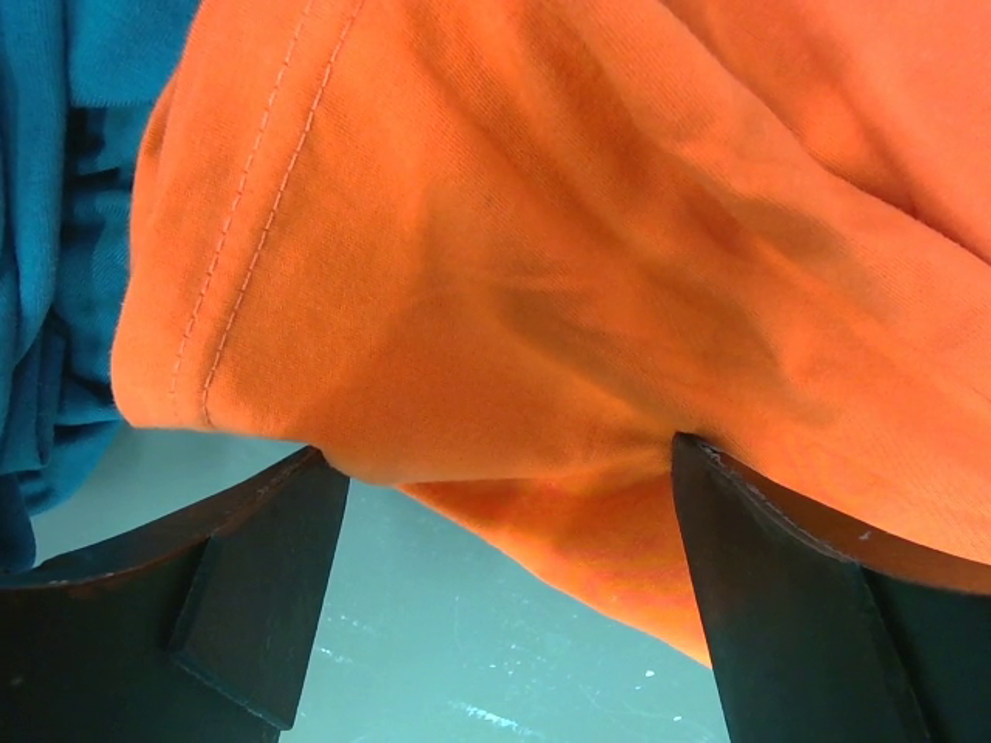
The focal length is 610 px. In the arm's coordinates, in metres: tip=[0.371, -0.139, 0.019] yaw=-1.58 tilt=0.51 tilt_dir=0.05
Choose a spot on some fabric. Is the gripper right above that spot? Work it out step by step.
Fabric: pixel (476, 248)
Where the gripper would land: (507, 450)
Gap right in the image ~ -0.004 m
Gap up in the image ~ 0.053 m
Image right, in the arm's axes = (cos(yaw), sin(yaw)) = (cos(-1.58), sin(-1.58)) = (-0.009, -1.000)
Image up, in the arm's axes = (-sin(yaw), cos(yaw)) = (1.000, -0.009)
Move = gap right * image right + gap up * image up = -0.004 * (-0.009, -1.000) + 0.053 * (1.000, -0.009) = (0.053, 0.004) m
Target = tip + move = (0.371, -0.139) + (0.053, 0.004) = (0.424, -0.135) m
Length of the move = sqrt(0.053**2 + 0.004**2) = 0.053 m
Lined up (within 0.02 m)? 0.053 >= 0.02, so no
